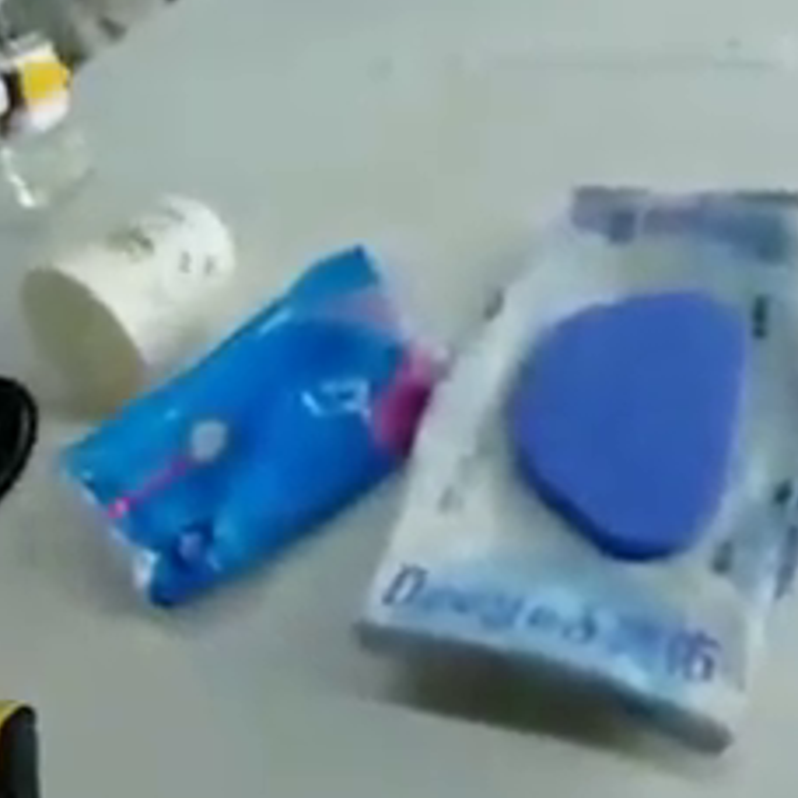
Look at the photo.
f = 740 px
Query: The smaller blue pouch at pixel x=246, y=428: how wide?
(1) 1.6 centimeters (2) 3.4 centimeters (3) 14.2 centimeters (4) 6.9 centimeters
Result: 4
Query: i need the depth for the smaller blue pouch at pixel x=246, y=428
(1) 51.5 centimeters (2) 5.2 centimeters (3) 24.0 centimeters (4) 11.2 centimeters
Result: 3
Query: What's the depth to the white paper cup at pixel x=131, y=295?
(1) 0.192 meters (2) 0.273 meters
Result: 2
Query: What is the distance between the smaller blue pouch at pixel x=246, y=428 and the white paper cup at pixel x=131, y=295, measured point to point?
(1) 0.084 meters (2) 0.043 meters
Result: 1
